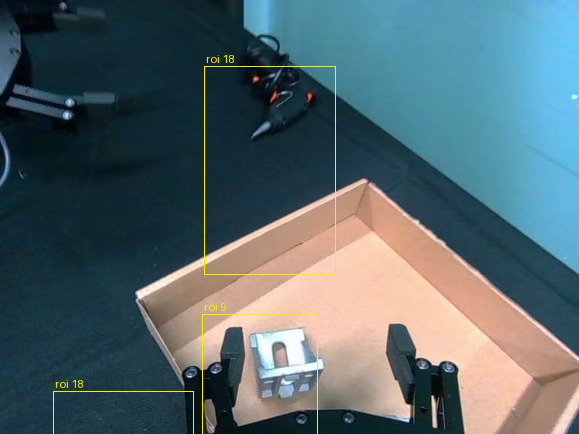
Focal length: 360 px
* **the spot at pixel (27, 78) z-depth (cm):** 23.5
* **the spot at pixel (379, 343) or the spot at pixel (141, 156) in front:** spot at pixel (379, 343)
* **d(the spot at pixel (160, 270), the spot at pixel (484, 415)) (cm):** 24.0
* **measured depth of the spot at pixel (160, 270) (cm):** 26.2
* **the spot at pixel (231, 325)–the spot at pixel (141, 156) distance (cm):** 19.1
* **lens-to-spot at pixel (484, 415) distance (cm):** 22.8
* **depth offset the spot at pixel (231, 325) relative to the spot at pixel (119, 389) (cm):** 3.5
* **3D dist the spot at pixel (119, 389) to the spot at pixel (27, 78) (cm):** 21.0
